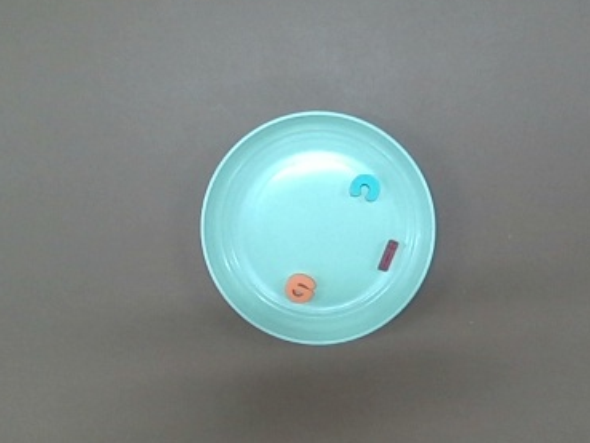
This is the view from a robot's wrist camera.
> Can you tell if the surface at 219,314 is more than 72 cm away from the camera? (Y/N)
N
> Can you tell if the surface at 95,16 is more than 70 cm away from the camera? (Y/N)
N
> Can you tell if the surface at 144,125 is more than 30 cm away from the camera? (Y/N)
Y
> Can you tell if the surface at 218,175 is more than 20 cm away from the camera? (Y/N)
Y
> Can you tell if the surface at 144,34 is more than 30 cm away from the camera? (Y/N)
Y
> Can you tell if the surface at 88,229 is more than 35 cm away from the camera? (Y/N)
Y
> The surface at 51,111 is how far from the camera (centimeters)? Tell me briefly.
Depth: 55.0 cm.
> How long would a straight line from the surface at 219,314 to the surface at 144,125 be (centimeters)? Tell me briefly.
About 17.8 cm apart.
